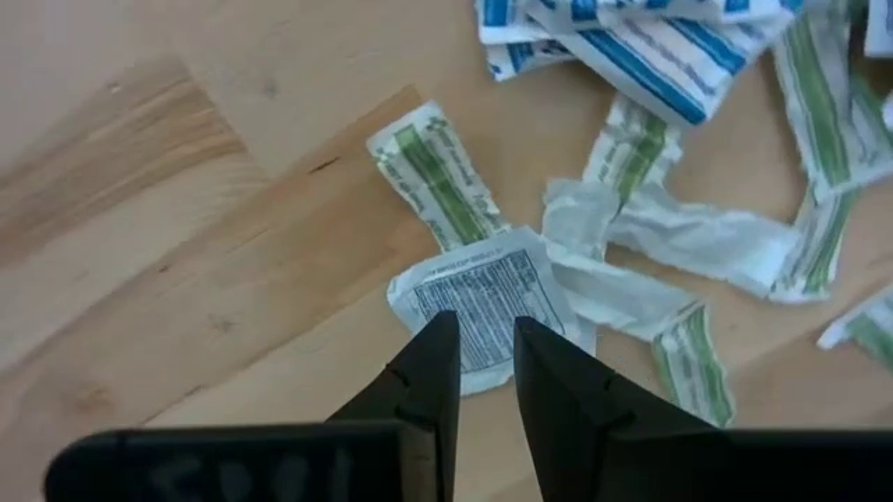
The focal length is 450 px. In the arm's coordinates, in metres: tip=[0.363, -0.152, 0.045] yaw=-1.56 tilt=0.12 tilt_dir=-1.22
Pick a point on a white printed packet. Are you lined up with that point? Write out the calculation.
White printed packet: pixel (489, 280)
Spot straight below the gripper: (473, 288)
Offset right in the image ~ 0.004 m
Offset up in the image ~ 0.003 m
Image right, in the arm's axes = (cos(yaw), sin(yaw)) = (cos(-1.56), sin(-1.56)) = (0.011, -1.000)
Image up, in the arm's axes = (-sin(yaw), cos(yaw)) = (1.000, 0.011)
Move = offset right * image right + offset up * image up = 0.004 * (0.011, -1.000) + 0.003 * (1.000, 0.011) = (0.003, -0.004) m
Goal = tip + move = (0.363, -0.152) + (0.003, -0.004) = (0.366, -0.156) m
Distance to move = sqrt(0.003**2 + (-0.004)**2) = 0.005 m
Lined up (within 0.02 m)? 0.005 < 0.02, so yes
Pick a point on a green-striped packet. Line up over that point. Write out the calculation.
Green-striped packet: pixel (416, 151)
Spot straight below the gripper: (473, 288)
Offset right in the image ~ -0.017 m
Offset up in the image ~ 0.041 m
Image right, in the arm's axes = (cos(yaw), sin(yaw)) = (cos(-1.56), sin(-1.56)) = (0.011, -1.000)
Image up, in the arm's axes = (-sin(yaw), cos(yaw)) = (1.000, 0.011)
Move = offset right * image right + offset up * image up = -0.017 * (0.011, -1.000) + 0.041 * (1.000, 0.011) = (0.041, 0.017) m
Goal = tip + move = (0.363, -0.152) + (0.041, 0.017) = (0.404, -0.135) m
Distance to move = sqrt(0.041**2 + 0.017**2) = 0.044 m
Lined up before moving (within 0.02 m)? 0.044 >= 0.02, so no
